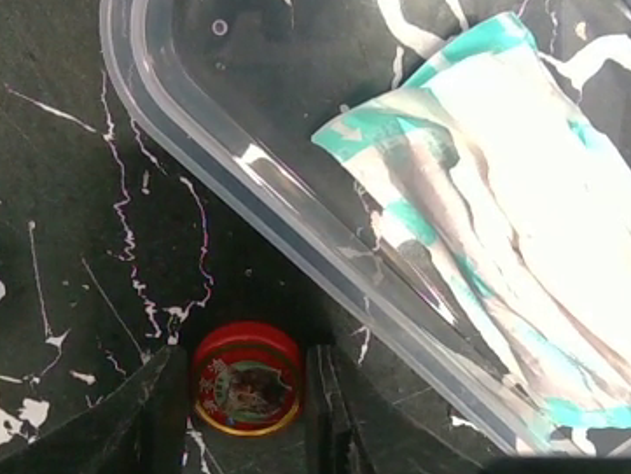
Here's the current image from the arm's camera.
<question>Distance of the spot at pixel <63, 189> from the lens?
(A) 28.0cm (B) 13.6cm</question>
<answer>B</answer>
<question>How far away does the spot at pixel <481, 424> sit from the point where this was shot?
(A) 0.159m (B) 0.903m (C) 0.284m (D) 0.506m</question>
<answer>A</answer>
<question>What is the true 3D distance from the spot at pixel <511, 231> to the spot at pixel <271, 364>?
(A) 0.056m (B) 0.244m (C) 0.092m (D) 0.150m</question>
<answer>A</answer>
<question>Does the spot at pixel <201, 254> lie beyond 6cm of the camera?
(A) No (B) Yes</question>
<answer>B</answer>
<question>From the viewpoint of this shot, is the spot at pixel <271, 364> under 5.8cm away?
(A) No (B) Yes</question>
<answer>A</answer>
